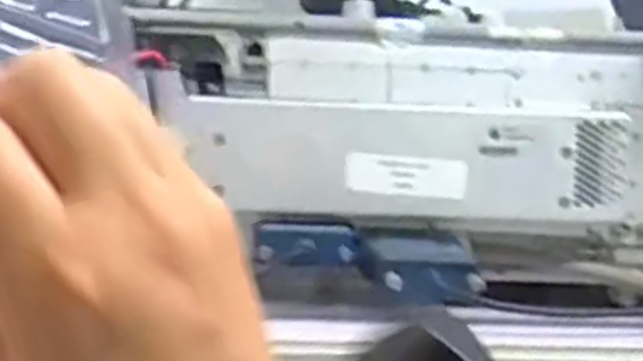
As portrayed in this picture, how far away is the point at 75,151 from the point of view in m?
0.205

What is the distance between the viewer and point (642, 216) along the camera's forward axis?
663 mm

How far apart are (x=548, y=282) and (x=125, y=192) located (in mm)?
499

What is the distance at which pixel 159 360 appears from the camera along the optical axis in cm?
20.5

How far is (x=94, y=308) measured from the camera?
195mm

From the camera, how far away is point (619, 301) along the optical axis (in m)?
0.692

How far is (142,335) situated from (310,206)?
41.1cm

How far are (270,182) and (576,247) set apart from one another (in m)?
0.224

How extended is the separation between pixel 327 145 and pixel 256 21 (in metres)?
0.112

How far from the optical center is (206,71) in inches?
24.20

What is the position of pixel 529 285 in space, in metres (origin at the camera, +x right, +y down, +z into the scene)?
(0.145, 0.074, 0.666)

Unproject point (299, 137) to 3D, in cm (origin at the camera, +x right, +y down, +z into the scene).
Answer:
(-1.3, -2.6, 59.3)

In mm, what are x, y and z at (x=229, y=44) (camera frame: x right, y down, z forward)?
(-62, -91, 651)

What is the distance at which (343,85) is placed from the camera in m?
0.655

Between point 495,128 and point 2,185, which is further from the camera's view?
point 495,128

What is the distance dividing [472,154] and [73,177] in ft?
1.399

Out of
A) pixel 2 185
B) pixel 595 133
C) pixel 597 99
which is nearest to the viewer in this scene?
pixel 2 185

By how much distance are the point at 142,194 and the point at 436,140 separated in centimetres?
40.8

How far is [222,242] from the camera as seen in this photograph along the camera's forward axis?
22.9 cm

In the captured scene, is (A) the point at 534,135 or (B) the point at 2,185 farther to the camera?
(A) the point at 534,135

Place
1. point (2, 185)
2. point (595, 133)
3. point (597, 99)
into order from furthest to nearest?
1. point (597, 99)
2. point (595, 133)
3. point (2, 185)

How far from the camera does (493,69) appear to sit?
0.648 m

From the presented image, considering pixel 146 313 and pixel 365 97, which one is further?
pixel 365 97
